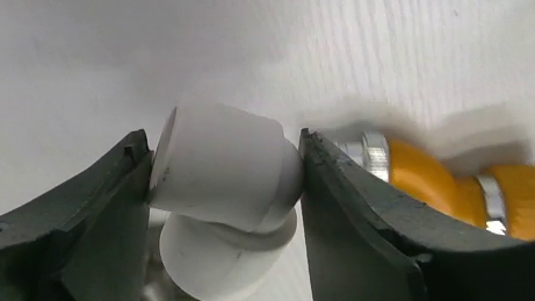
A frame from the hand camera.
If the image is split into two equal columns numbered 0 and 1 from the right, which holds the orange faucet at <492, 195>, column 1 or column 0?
column 0

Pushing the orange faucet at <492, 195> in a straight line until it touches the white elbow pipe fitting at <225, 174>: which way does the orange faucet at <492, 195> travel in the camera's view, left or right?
left

